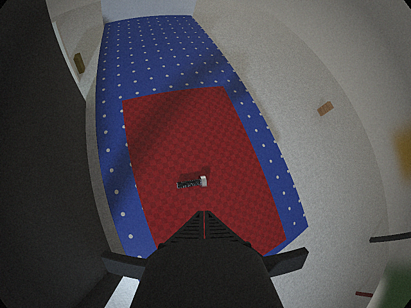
The depth of the bolt at column 193, row 183 is 341 mm.
Between pixel column 317, row 201 and pixel column 141, row 97, the one more in the foreground is pixel column 141, row 97.
In this image, the depth of pixel column 245, row 107 is roughly 488 mm.
In this image, the depth of pixel column 33, row 134 is roughly 313 mm.
Looking through the camera, pixel column 294, row 126 is about 1461 mm away.
